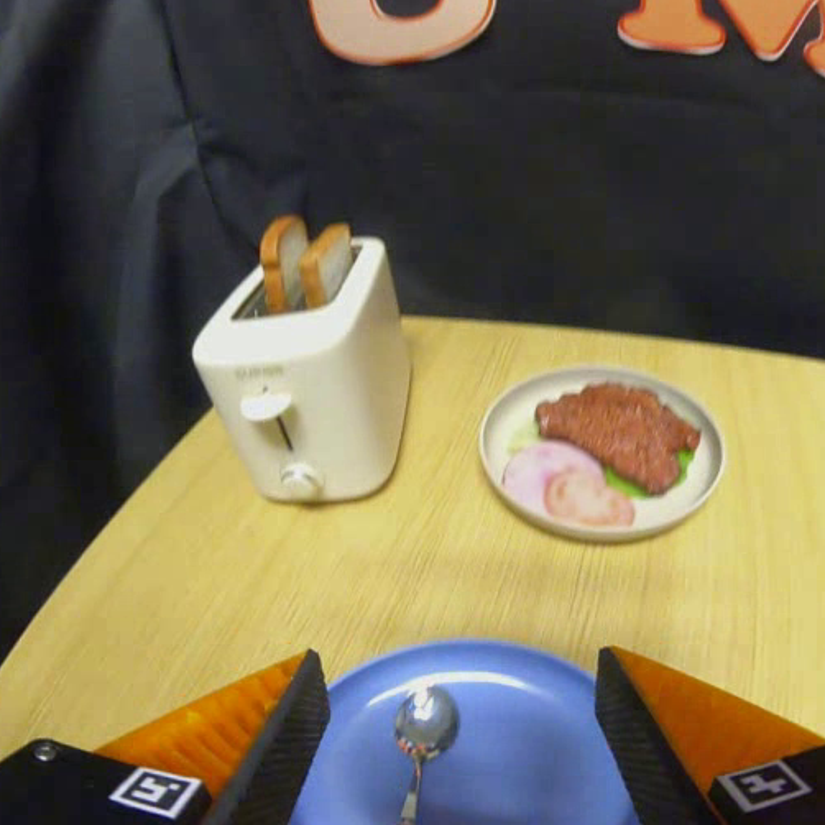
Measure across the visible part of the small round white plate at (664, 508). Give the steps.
Actual span ≈ 20.7 cm
Edge pixels: (480, 453), (723, 453)
Apparent span = 723 − 480 = 243 px
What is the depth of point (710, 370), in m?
0.54
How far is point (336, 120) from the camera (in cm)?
58.7
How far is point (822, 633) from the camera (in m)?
0.28
